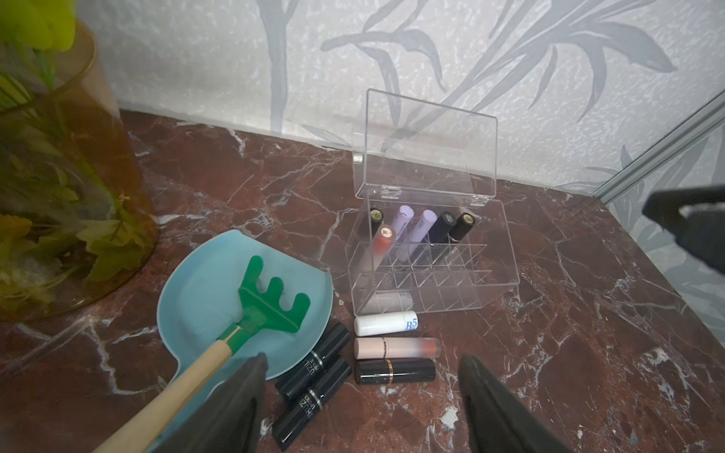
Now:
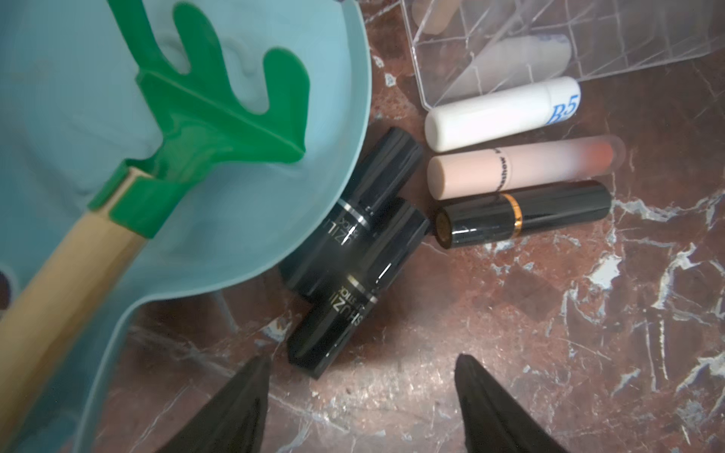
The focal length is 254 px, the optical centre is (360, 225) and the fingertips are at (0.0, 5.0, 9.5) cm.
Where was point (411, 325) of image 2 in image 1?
[339, 436]
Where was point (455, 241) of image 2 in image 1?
[362, 381]
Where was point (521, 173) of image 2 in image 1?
[393, 350]
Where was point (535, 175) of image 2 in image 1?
[400, 352]
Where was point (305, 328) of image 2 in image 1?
[282, 418]
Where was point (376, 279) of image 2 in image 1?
[323, 394]
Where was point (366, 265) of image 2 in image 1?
[319, 386]
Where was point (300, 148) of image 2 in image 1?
[298, 327]
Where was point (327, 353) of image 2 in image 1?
[291, 431]
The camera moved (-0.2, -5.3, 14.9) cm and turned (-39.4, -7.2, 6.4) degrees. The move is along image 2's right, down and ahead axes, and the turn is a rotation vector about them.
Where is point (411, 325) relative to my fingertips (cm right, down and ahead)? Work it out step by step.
Match in image 1: (339, 436)
Lens distortion: small, but non-square pixels can throw off triangulation
Depth ≈ 12.2 cm
Right of the camera ≈ 2.4 cm
Down from the camera ≈ 4.5 cm
Offset = (right, down, depth) − fingertips = (2.4, 4.5, 12.2) − (0.0, 5.0, 9.5) = (2.4, -0.5, 2.7) cm
Between the fingers? no
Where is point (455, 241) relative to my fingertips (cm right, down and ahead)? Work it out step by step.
Match in image 1: (362, 381)
Lens distortion: small
With the camera's turn undone = (362, 381) rotated by (39.4, 7.2, -6.4) degrees = (399, 188)
Shift in x = 399 − 455 = -56 px
Pixels from centre = 399 − 360 = 39 px
Depth = (focal length × move right − pixels from centre × move ahead) / shift = (254 × (-0.2) − 39 × 14.9) / (-56) = (-50.8 − 581.1) / (-56) = -631.9 / (-56) = 11.3 cm
Right of the camera = (x − centre x) × depth / focal length = (455 − 360) × 11.3 / 254 = 4.2 cm
Down from the camera = (y − centre y) × depth / focal length = (241 − 225) × 11.3 / 254 = 0.7 cm
Offset = (right, down, depth) − fingertips = (4.2, 0.7, 11.3) − (0.0, 5.0, 9.5) = (4.2, -4.3, 1.8) cm
Between the fingers? no
